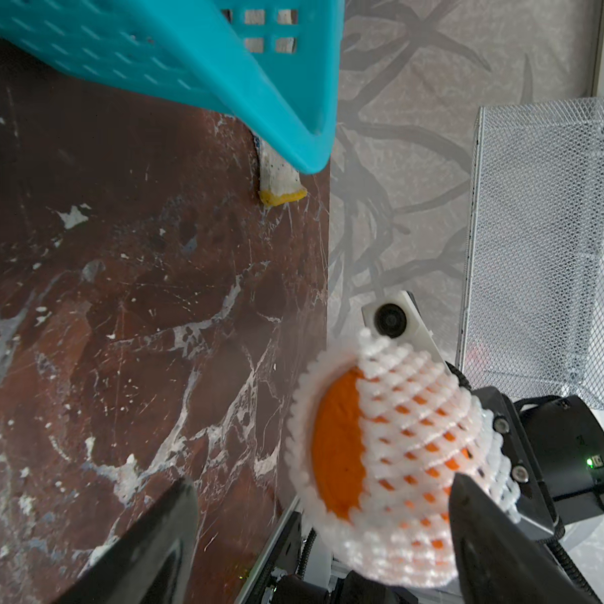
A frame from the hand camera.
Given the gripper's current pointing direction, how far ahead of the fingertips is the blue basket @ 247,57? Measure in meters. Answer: It's 0.028 m.
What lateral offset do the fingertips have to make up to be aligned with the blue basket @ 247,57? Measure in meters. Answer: Looks like 0.016 m left.
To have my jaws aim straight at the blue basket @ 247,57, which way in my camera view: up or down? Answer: That's a move up.
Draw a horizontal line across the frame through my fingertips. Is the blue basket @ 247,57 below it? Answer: No.
